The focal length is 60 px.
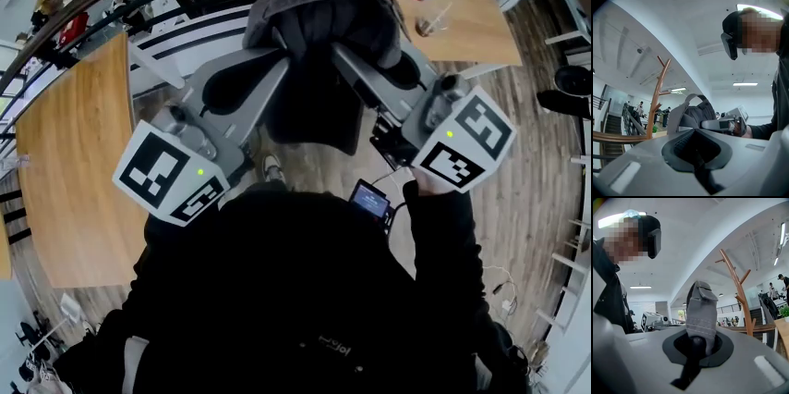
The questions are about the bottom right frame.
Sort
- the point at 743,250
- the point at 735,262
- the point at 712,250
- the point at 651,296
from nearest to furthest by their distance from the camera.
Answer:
the point at 712,250
the point at 743,250
the point at 735,262
the point at 651,296

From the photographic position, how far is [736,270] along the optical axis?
11.166 feet

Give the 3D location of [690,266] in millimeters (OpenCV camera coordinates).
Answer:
(-42, -812, 1510)

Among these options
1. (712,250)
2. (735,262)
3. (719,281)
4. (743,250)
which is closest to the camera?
(712,250)

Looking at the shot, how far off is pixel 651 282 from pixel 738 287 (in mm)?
5149

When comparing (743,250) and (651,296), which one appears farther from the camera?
(651,296)

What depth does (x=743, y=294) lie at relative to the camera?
23.2cm

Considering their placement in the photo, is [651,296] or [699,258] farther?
[651,296]

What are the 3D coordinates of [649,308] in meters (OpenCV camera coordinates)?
(-3.073, 0.873, 3.848)

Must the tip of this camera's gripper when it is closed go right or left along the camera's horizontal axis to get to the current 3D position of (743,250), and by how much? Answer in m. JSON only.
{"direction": "right", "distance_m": 2.563}

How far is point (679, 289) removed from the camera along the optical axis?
223.3 cm

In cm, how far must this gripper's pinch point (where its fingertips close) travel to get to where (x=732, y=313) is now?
813.4

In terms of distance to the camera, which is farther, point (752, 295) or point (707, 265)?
point (752, 295)

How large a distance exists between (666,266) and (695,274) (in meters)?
2.448

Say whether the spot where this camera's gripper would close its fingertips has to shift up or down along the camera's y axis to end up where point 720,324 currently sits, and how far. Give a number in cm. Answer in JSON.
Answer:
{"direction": "down", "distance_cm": 459.7}

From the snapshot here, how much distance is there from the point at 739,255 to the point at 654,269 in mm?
4943

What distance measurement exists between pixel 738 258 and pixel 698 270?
10.558 feet

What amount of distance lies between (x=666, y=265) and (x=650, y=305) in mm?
3021

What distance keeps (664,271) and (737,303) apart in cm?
803.7

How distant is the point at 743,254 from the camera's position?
77.08 inches

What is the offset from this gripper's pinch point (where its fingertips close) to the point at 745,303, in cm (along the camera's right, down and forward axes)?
(26.8, -1.2, 11.1)

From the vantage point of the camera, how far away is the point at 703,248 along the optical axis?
972mm

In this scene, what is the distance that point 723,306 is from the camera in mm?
7162

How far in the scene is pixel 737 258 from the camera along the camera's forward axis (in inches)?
91.87

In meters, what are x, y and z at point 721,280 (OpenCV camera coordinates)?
(2.831, -1.459, 4.923)

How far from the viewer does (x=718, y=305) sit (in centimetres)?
774.3

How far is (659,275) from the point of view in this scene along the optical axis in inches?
141.47
